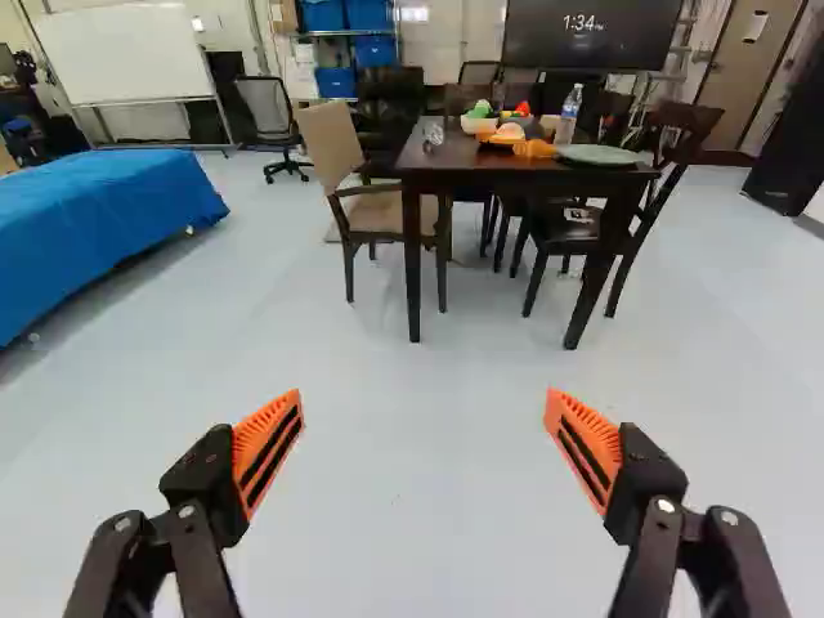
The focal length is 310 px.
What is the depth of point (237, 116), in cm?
396.9
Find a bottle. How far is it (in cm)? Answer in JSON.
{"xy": [564, 131], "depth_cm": 105.5}
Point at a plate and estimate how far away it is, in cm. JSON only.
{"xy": [582, 153], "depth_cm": 95.3}
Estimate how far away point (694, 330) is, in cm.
143.0
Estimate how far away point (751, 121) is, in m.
4.021
